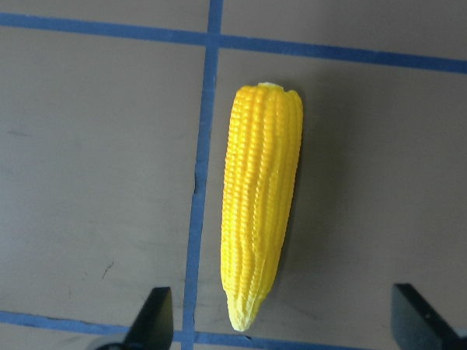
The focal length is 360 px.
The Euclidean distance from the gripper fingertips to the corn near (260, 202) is 9.0 centimetres.
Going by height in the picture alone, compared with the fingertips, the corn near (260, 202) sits higher.
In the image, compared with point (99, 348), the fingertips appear higher.
